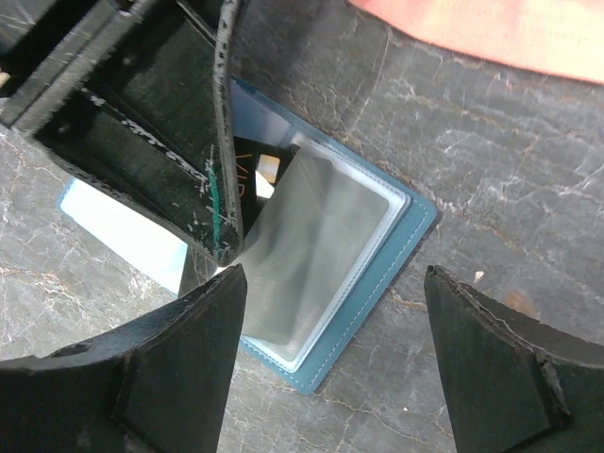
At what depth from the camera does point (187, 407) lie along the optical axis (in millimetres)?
94

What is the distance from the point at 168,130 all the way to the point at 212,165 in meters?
0.018

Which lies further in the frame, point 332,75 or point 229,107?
point 332,75

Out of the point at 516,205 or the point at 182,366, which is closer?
the point at 182,366

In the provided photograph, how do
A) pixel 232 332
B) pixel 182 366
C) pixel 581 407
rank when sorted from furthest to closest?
pixel 232 332 > pixel 182 366 > pixel 581 407

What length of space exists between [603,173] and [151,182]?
0.600 feet

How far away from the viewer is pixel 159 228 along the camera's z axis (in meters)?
0.203

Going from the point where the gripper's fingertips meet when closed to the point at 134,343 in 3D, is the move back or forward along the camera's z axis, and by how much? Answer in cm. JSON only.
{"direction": "back", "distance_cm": 6.8}

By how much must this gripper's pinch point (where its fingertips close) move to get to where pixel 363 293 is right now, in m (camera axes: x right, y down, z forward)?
(0.016, 0.013, 0.035)

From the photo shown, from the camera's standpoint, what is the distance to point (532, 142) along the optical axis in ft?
0.558

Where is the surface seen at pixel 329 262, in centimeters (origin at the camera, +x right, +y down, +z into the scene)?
(1.3, 1.7, 18.8)

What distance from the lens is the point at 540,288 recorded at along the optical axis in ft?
0.551

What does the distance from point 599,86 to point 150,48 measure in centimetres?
17.9

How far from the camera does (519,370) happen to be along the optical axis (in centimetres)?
6.9

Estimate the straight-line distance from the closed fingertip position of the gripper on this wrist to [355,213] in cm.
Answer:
4.5

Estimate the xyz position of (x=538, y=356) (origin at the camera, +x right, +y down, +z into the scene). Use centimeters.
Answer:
(4.0, 2.2, 6.5)

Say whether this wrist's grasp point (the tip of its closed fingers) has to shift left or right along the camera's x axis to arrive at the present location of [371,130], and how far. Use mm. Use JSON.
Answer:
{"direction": "right", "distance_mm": 20}

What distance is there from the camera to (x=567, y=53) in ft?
0.538

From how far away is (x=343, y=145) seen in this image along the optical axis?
0.187 m

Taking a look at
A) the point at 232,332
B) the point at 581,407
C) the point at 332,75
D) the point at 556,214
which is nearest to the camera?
the point at 581,407

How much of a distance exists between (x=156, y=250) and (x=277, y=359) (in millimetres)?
78

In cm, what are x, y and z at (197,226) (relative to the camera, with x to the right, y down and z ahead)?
(-3.9, 0.0, 15.7)

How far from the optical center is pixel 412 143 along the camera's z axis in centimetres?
18.1

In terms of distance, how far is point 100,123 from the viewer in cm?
13.8

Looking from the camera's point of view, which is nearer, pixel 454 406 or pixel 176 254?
pixel 454 406

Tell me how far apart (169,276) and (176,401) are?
0.396 feet
